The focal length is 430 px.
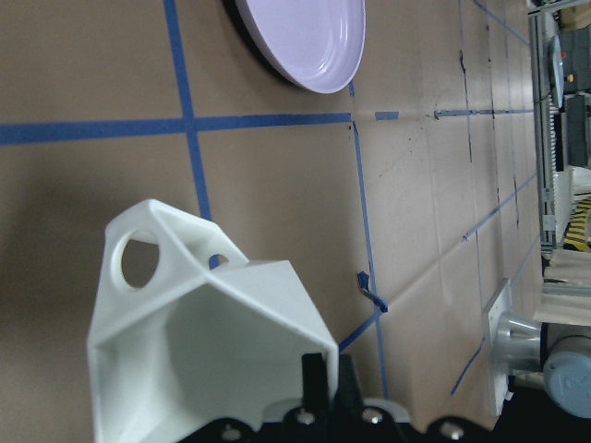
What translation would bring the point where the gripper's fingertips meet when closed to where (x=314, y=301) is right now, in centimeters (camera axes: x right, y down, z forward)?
(0.2, 1.9, 24.7)

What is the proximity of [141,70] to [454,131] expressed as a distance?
65.2cm

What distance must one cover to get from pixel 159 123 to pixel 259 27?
10.7cm

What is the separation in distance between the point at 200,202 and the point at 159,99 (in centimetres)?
7.3

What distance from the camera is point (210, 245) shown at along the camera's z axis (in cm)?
24.9

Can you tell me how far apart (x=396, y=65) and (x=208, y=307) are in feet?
1.584

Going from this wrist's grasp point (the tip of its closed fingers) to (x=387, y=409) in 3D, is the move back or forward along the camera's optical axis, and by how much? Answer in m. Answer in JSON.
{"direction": "back", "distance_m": 0.041}

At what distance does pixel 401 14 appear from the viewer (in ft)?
1.950

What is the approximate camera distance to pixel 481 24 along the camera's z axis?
97.2 centimetres

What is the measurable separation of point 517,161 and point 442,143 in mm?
710

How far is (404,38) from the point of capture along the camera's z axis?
1.976 feet

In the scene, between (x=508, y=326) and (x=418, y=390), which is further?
(x=508, y=326)

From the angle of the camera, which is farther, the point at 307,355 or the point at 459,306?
the point at 459,306

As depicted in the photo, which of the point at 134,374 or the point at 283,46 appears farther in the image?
the point at 283,46

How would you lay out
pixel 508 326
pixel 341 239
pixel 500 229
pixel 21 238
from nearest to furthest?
pixel 21 238
pixel 341 239
pixel 508 326
pixel 500 229

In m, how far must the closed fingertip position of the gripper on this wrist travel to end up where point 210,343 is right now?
0.075

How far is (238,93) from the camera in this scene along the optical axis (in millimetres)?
332

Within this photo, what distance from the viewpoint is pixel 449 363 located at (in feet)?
2.416

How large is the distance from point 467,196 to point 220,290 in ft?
2.548

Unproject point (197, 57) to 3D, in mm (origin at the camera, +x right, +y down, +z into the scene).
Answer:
(-72, -114, 299)

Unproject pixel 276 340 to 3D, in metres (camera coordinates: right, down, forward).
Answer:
(-0.010, 0.054, 0.193)

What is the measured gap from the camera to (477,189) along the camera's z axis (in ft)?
3.000

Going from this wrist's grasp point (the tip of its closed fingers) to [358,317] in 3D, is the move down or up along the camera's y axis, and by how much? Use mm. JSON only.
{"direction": "down", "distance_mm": 50}

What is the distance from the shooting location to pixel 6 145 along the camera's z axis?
0.204 meters

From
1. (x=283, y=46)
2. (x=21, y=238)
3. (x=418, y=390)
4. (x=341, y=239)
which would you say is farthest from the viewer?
(x=418, y=390)

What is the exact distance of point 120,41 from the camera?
0.252m

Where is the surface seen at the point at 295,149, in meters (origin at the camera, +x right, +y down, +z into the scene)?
(-0.004, -0.065, 0.390)
